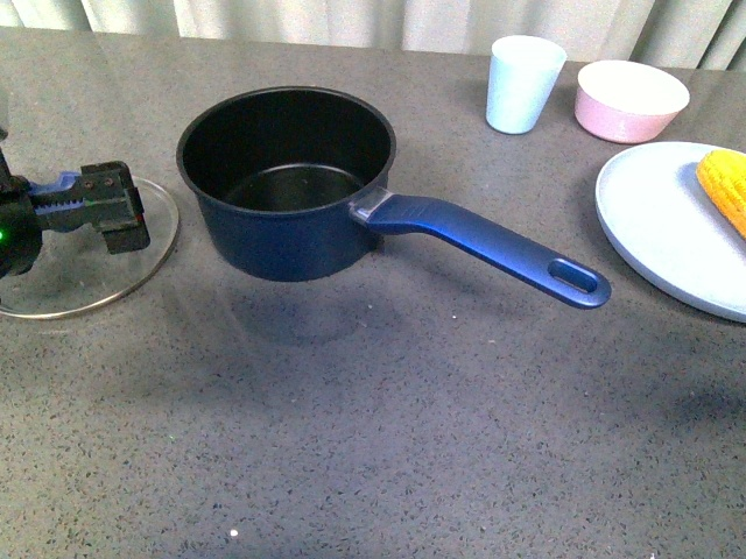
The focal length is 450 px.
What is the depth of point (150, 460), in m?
0.291
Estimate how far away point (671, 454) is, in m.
0.303
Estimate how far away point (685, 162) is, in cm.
48.6
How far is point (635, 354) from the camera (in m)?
0.349
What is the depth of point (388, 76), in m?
0.620
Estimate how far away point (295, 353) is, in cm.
34.4
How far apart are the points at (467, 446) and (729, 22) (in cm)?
68.6
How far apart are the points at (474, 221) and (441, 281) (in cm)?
9.8
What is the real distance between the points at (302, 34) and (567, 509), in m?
0.671
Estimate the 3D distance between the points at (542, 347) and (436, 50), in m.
0.504
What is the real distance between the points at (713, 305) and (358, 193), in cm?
29.4
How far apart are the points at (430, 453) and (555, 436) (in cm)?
8.6
